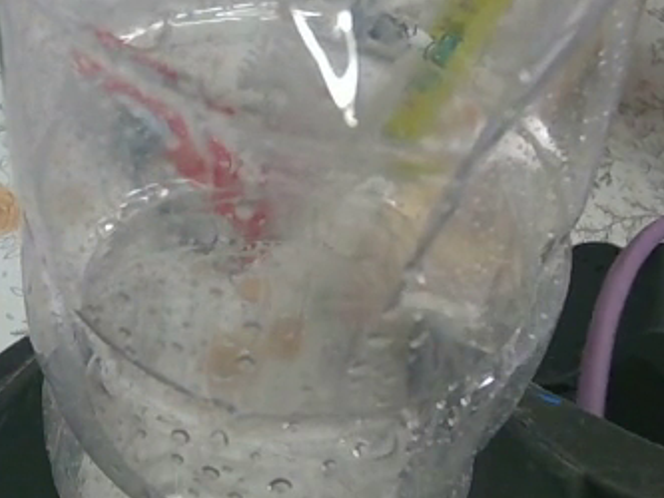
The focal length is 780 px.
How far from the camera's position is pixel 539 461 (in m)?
0.085

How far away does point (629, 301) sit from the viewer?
250 millimetres

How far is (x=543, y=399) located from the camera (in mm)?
103

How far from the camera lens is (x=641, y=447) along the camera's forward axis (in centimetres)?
8.9

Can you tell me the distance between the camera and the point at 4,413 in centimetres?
9.7

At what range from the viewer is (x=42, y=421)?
0.369 feet

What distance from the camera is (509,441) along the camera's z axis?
0.094m

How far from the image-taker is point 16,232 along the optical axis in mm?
486

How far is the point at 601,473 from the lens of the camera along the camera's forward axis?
0.078m
